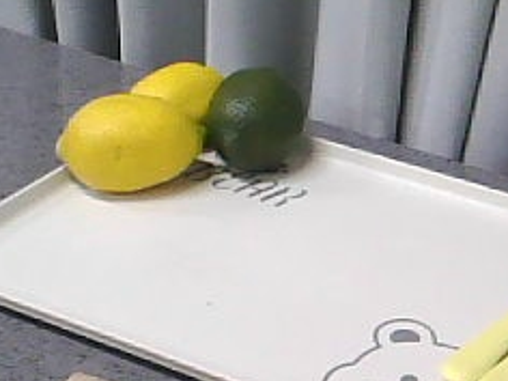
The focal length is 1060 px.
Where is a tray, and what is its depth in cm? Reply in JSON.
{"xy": [317, 289], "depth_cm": 62.5}
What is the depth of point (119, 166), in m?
0.670
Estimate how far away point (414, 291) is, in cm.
63.1
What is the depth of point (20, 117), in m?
0.785
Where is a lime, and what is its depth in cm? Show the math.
Location: (255, 121)
Edge pixels: (221, 153), (290, 85)
Size in pixels = sqrt((290 - 221)^2 + (153 - 85)^2) = 97 px
Actual size ≈ 6.7 cm
Distance = focal length * actual size / size in pixels = 1060 * 6.7 / 97 = 73.2 cm
